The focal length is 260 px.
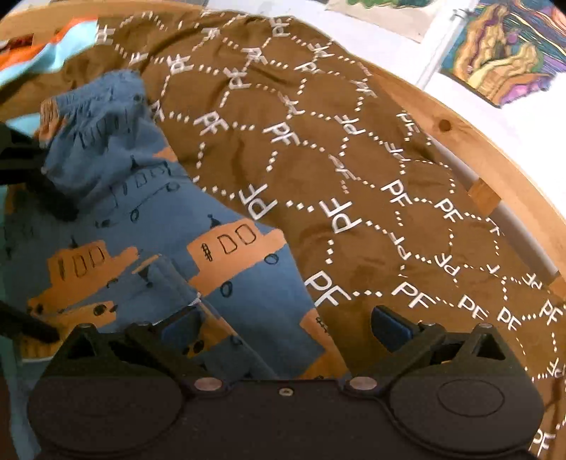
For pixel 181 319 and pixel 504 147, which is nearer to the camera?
pixel 181 319

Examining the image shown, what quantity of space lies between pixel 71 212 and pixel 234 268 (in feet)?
0.477

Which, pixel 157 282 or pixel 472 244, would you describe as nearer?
pixel 157 282

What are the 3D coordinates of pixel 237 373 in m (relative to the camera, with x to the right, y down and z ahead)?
(-0.025, 0.067, 0.123)

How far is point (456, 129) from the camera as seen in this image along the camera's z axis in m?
0.291

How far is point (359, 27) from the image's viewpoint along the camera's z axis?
39.3 centimetres

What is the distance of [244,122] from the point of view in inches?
9.57

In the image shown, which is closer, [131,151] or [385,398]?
[385,398]

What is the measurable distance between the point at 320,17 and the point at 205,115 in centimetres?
47.2

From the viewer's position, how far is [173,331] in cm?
9.9

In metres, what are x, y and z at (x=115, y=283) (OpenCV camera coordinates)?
(-0.114, 0.027, 0.149)

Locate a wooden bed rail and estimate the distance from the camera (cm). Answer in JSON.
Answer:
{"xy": [487, 149], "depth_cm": 26.5}

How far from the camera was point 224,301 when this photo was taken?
155 mm

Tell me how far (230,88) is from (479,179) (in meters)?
0.340

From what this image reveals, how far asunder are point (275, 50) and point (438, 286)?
0.350m

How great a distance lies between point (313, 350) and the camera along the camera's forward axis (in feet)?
0.470

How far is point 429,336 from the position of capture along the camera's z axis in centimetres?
7.7

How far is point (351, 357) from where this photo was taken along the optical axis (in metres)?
0.146
